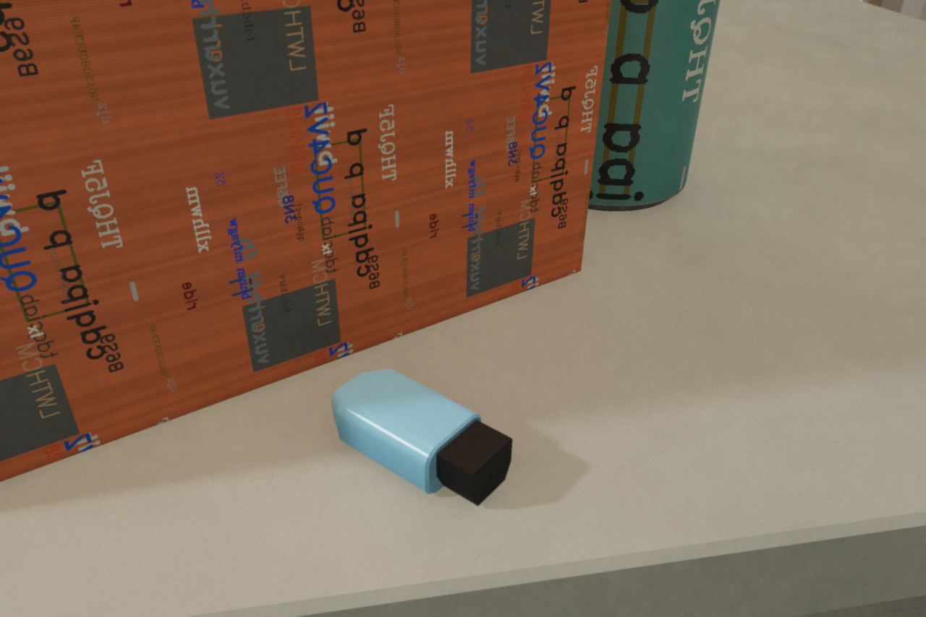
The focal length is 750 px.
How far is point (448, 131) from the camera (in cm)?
19.2
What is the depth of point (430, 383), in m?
0.198
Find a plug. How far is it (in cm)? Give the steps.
Pixel: (421, 435)
Endpoints: (335, 392), (503, 480)
Size in the image = √((503 − 335)² + (480 − 392)²) = 190 px
Actual size ≈ 4.4 cm
Depth = focal length × actual size ÷ size in the image = 750 × 4.4 ÷ 190 = 17.4 cm
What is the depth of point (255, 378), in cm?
19.2
